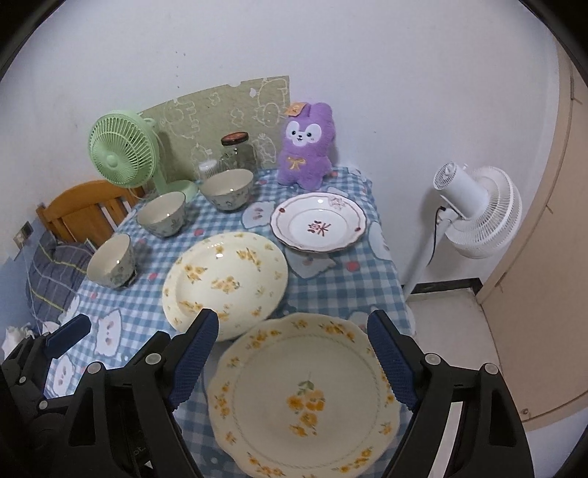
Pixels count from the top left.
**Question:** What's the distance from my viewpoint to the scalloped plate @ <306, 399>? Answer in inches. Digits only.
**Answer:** 8.7

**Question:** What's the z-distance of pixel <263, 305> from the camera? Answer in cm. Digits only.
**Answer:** 28.9

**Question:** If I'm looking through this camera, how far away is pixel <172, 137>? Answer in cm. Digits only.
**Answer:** 54.9

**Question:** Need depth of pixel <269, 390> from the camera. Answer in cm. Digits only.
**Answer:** 23.0

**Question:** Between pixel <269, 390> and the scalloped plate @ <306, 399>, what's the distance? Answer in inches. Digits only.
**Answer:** 1.7

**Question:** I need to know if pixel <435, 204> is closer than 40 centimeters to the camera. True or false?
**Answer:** False.

